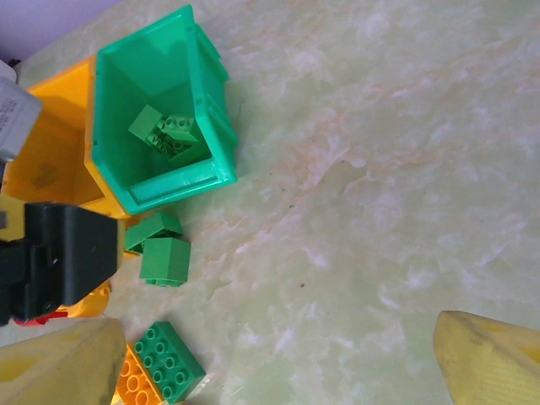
Input: Would swinging the camera left bring the orange-yellow container located at (53, 169) closer to the middle of the image?
Output: yes
Input: Should a rope on the orange-yellow container located at (53, 169) be pulled leftwards to centre it in the frame?
Output: no
Input: If you slide a card upward over the picture from the bottom, which of the green brick located at (160, 225) or the green lego located at (175, 370) disappears sooner?
Output: the green lego
Input: Discarding the one that sits lower in the picture, which of the green lego located at (175, 370) or the green brick located at (160, 225) is kept?
Output: the green brick
Input: If the gripper visits the green brick located at (160, 225) and then comes home, is the outward part of the trip rightward as seen from the wrist camera?
Output: no
